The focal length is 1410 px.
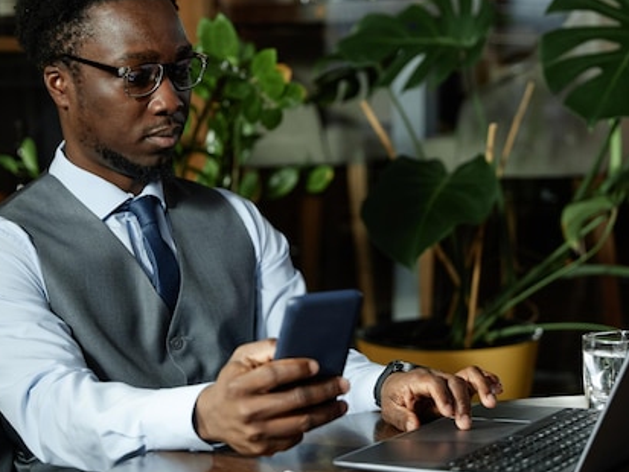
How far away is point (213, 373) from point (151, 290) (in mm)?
143

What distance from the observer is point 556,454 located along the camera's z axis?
1.40 metres

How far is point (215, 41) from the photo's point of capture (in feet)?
10.6

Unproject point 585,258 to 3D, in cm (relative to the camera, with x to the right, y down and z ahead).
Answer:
(64, 5, 333)

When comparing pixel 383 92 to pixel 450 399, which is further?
pixel 383 92

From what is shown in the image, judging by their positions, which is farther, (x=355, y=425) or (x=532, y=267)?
(x=532, y=267)

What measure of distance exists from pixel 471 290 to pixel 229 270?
1.54 m

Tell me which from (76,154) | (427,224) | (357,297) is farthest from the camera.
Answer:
(427,224)

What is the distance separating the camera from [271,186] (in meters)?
3.53

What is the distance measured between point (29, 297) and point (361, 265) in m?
2.49

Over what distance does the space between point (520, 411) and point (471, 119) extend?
2.37 m

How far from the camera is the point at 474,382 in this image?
64.3 inches

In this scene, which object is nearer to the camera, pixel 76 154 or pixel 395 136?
pixel 76 154

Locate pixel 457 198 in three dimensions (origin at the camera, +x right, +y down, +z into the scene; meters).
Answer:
(0.31, -0.08, 3.09)

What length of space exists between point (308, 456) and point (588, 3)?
1.81m

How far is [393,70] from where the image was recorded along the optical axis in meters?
3.19

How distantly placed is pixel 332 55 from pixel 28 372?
1.86 metres

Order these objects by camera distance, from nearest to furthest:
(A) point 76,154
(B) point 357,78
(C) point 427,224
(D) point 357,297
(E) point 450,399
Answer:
(D) point 357,297, (E) point 450,399, (A) point 76,154, (C) point 427,224, (B) point 357,78

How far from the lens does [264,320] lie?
2.05 m

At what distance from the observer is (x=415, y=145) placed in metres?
3.74

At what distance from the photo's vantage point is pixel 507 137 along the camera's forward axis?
3.92 meters

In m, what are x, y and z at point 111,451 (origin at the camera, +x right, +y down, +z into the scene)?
(-0.22, 0.23, 1.51)

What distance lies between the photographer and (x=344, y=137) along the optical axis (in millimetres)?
4069
